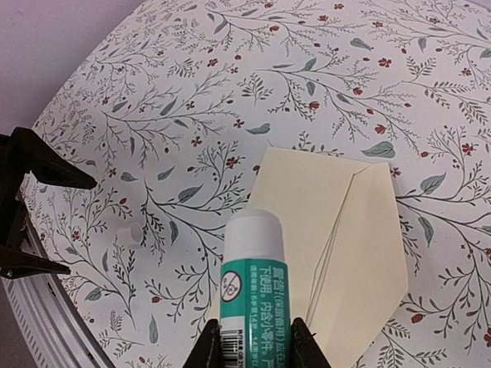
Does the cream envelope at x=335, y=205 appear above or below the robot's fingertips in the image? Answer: above
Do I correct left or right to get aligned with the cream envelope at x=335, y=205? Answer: right
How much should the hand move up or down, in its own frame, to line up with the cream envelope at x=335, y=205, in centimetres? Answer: 3.6 cm down
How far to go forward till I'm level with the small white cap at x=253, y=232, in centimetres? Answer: 1.7 cm
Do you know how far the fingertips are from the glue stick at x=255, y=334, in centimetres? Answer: 2.0 cm
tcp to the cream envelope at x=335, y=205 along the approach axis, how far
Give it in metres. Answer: 0.156 m
